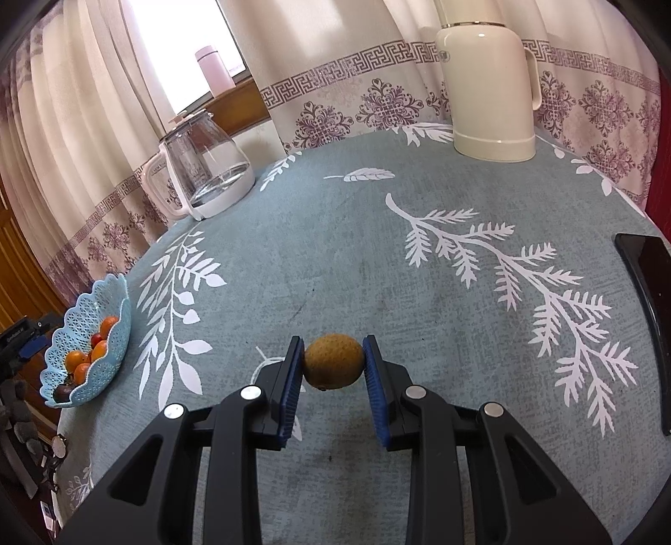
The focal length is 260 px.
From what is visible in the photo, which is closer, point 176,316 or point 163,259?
point 176,316

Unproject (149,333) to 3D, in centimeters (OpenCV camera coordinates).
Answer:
(-21.6, 7.0, 24.0)

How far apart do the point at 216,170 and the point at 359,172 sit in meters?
0.289

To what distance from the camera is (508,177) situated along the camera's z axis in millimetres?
225

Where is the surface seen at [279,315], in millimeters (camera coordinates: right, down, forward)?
(-43, 33, 196)

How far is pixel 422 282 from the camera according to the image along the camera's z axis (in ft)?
0.554

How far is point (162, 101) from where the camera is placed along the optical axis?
0.471 meters

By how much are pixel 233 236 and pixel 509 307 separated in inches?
12.26

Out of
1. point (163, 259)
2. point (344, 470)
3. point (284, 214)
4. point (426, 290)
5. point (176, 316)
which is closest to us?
point (344, 470)

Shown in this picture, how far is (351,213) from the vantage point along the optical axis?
0.259 metres

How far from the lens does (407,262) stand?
187 millimetres

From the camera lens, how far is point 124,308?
0.213m

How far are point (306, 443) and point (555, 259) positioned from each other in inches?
8.04

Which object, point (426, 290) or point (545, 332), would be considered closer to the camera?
point (545, 332)

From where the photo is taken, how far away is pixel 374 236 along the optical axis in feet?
0.730

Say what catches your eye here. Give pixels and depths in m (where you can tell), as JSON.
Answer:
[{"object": "black phone", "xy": [648, 294]}, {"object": "kettle", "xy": [199, 165], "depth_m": 0.411}, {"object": "brown kiwi", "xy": [334, 367], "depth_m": 0.101}, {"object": "basket", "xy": [82, 345]}, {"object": "cream thermos jug", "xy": [489, 91], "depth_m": 0.208}]

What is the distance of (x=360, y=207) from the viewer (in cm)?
26.2

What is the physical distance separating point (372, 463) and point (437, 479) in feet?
0.245
